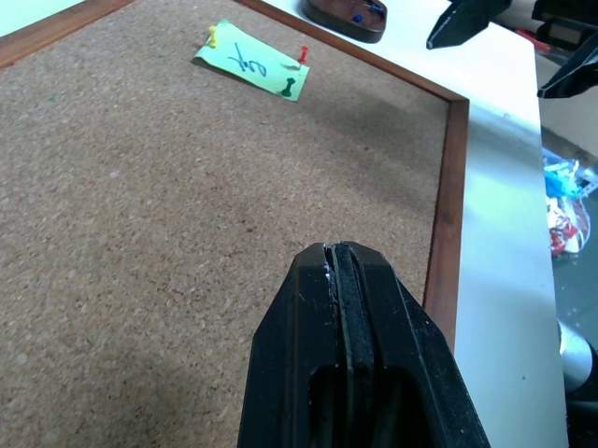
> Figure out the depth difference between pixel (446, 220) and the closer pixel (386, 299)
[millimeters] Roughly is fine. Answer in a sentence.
Depth-wise, pixel (446, 220) exceeds pixel (386, 299) by 164 mm.
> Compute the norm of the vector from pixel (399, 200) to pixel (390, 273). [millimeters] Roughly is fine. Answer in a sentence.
The distance of pixel (399, 200) from pixel (390, 273) is about 166 mm.
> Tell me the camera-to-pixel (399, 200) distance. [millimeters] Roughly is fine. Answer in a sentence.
Pixel (399, 200) sits 231 mm from the camera.
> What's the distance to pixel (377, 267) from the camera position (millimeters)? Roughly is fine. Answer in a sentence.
Seen from the camera, pixel (377, 267) lies at a depth of 74 mm.
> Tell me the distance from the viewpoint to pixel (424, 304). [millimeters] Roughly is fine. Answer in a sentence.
In this image, the depth of pixel (424, 304) is roughly 191 mm.
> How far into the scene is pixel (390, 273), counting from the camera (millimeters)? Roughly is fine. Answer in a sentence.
The z-distance from the camera to pixel (390, 273) is 73 mm.
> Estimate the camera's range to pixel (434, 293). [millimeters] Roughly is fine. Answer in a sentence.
Seen from the camera, pixel (434, 293) lies at a depth of 196 mm.
